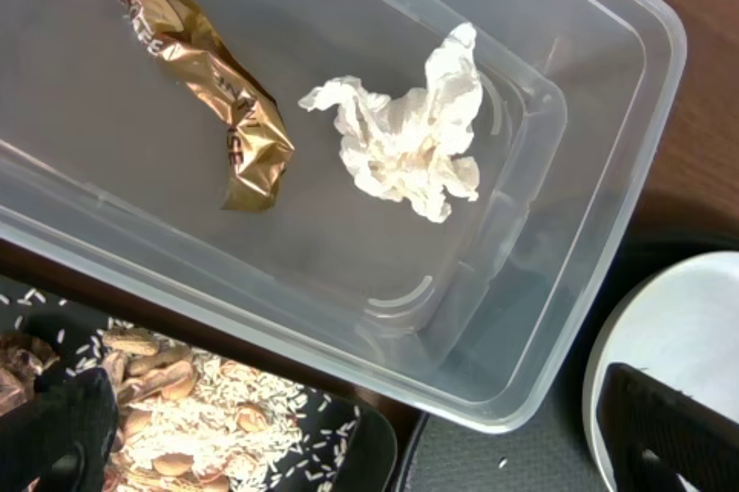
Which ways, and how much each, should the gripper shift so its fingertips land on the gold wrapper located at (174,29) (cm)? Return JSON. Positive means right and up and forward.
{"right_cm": -9, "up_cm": 5, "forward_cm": 17}
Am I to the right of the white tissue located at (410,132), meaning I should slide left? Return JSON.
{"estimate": false}
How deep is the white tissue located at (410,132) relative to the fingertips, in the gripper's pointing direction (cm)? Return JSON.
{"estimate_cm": 16}
